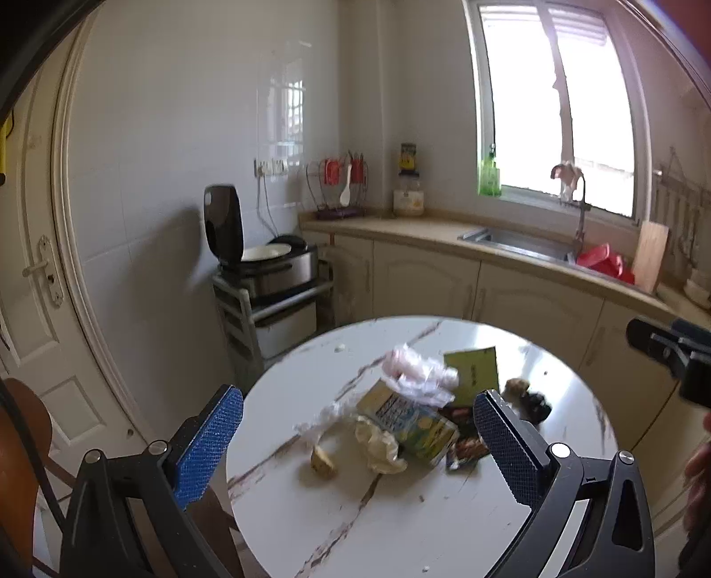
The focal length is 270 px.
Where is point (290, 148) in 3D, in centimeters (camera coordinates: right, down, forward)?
(-33.1, -84.6, 132.5)

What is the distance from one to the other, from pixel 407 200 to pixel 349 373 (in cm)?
127.1

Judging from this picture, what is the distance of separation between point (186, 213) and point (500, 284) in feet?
4.133

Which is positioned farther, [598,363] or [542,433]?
[598,363]

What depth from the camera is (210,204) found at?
1003 millimetres

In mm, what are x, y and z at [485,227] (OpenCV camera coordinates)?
(645, -410, 1293)

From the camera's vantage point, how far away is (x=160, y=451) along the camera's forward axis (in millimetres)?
68

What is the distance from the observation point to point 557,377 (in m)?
0.427

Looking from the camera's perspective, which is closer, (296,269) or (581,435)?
(581,435)

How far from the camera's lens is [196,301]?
1202 mm

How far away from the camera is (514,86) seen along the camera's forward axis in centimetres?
102.8

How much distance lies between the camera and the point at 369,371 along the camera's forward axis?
48.4 centimetres

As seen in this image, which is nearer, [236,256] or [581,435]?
[581,435]

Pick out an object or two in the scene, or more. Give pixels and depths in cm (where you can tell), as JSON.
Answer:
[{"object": "white door", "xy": [35, 284]}, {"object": "small peel", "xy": [324, 460], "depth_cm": 29.9}, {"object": "green packet", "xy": [473, 375]}, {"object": "crumpled tissue", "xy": [380, 444], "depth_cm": 30.9}, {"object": "carton", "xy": [406, 419], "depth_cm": 33.4}]

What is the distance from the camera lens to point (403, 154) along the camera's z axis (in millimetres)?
1451

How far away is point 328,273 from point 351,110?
1.041m

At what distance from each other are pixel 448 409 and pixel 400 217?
131.5 cm

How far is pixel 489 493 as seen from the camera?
0.257 m
